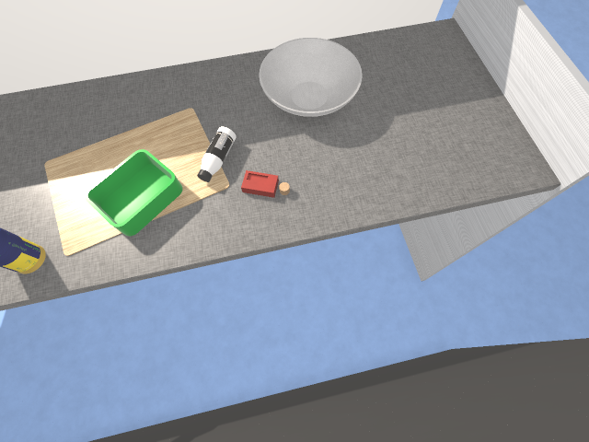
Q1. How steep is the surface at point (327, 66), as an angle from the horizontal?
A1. 38°.

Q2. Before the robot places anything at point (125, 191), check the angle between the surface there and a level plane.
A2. 0°.

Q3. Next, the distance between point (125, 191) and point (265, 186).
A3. 318 mm.

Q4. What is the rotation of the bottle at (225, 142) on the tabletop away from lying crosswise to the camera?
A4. 71°.

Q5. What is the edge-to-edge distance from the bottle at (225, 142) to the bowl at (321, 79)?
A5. 114 mm.

